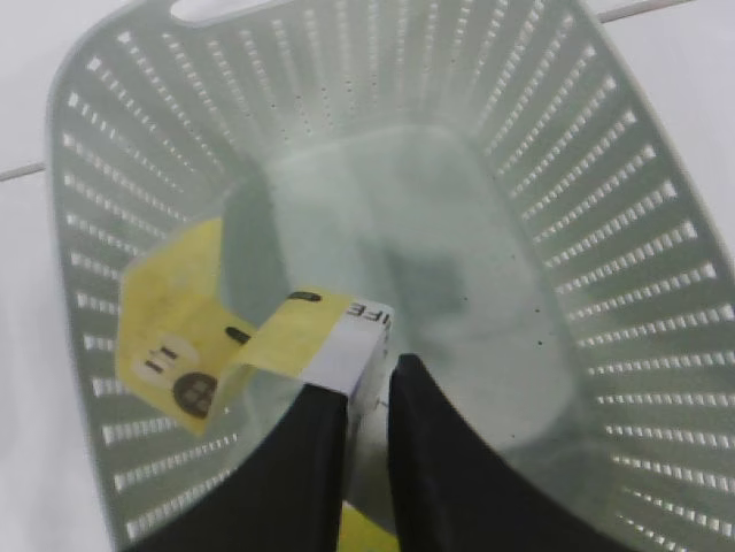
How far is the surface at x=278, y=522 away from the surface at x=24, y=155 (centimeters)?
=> 24.2 centimeters
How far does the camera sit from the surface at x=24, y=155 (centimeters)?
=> 24.8 centimeters
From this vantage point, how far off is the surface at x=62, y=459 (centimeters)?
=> 21.7 centimeters
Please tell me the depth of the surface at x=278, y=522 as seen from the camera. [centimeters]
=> 6.4 centimeters
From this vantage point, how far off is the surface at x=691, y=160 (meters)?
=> 0.239 meters
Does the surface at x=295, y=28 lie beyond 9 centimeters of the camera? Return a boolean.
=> True
